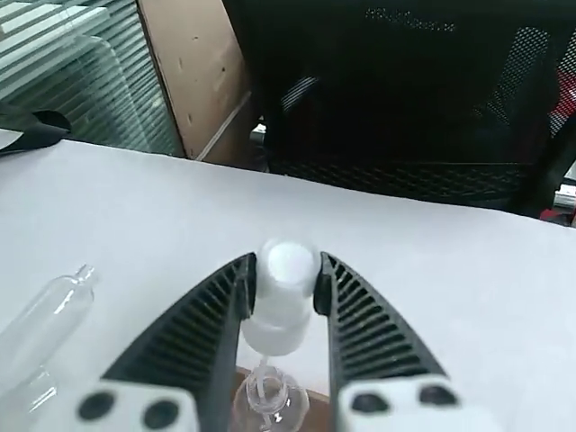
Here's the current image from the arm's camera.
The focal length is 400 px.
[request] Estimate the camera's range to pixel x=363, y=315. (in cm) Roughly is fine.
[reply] The depth is 11 cm.
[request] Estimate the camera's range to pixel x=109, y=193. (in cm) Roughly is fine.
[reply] The depth is 50 cm.
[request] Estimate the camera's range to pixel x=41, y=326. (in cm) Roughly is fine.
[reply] The depth is 36 cm.
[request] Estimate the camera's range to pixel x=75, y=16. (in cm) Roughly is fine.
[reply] The depth is 79 cm.
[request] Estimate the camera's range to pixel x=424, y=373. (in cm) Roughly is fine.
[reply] The depth is 9 cm.
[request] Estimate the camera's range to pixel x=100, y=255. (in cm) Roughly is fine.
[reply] The depth is 42 cm.
